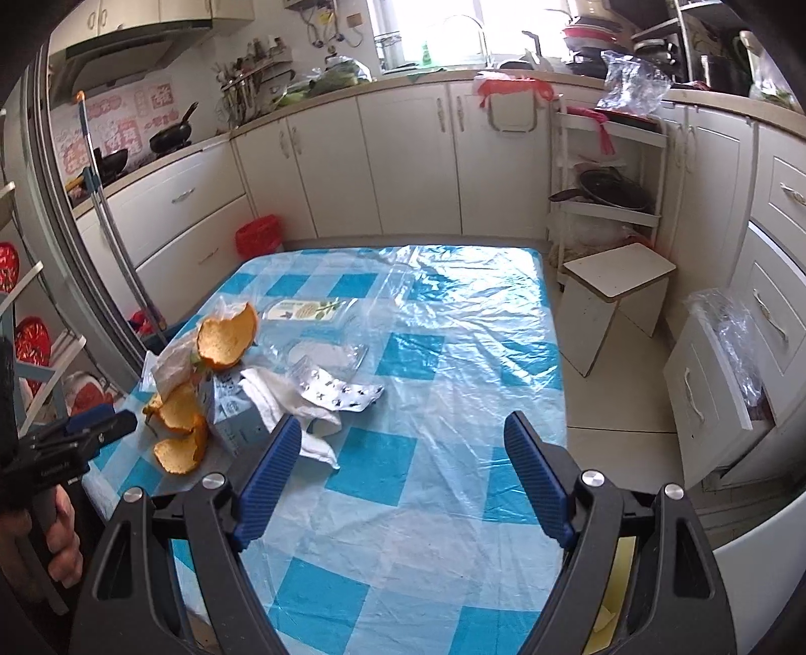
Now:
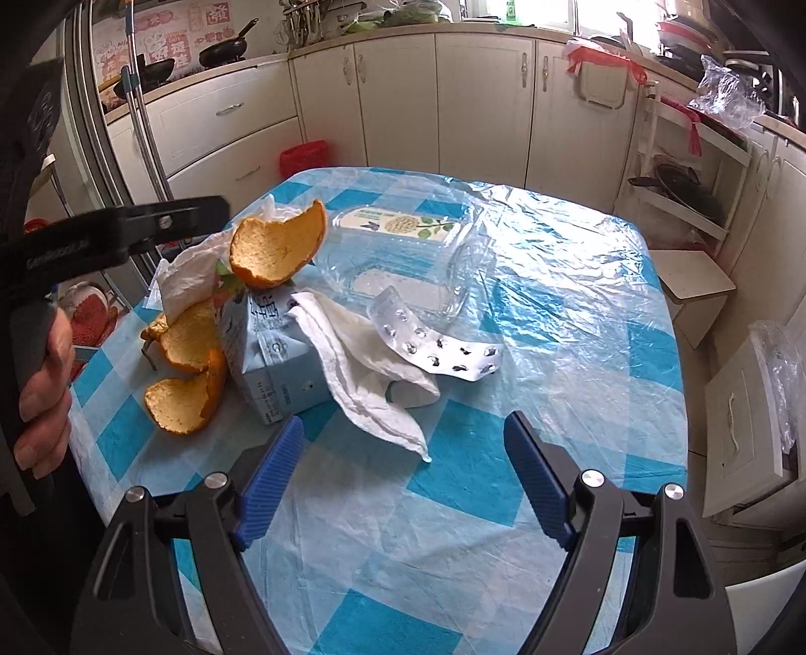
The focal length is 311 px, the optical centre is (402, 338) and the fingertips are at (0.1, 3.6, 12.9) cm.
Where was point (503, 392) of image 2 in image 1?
[389, 416]
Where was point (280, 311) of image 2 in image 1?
[235, 383]
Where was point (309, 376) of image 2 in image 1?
[254, 422]
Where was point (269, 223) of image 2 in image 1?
[221, 321]
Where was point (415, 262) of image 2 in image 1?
[327, 333]
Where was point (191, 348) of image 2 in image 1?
[181, 416]
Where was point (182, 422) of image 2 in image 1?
[181, 467]
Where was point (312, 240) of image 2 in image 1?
[250, 331]
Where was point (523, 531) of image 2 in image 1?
[405, 509]
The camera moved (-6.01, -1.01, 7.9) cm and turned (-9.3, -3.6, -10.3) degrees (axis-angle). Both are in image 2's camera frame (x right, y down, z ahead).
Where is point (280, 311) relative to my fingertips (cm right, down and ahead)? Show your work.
In image 1: (235, 383)
Lens distortion: too large to triangulate
Depth by eye ~ 16.8 cm
Right of the camera ~ -7.0 cm
Down from the camera ~ -1.5 cm
Offset = (right, down, depth) - fingertips = (-7.0, -1.5, 16.8) - (0.1, 3.6, 12.9) = (-7.1, -5.1, 3.9) cm
Between the fingers? no
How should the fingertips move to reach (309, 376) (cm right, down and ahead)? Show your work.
In image 1: (254, 422)
Lens distortion: too large to triangulate
Depth by eye ~ 15.1 cm
Right of the camera ~ -4.7 cm
Down from the camera ~ 1.9 cm
Offset = (right, down, depth) - fingertips = (-4.7, 1.9, 15.1) - (0.1, 3.6, 12.9) = (-4.8, -1.7, 2.2) cm
Between the fingers? no
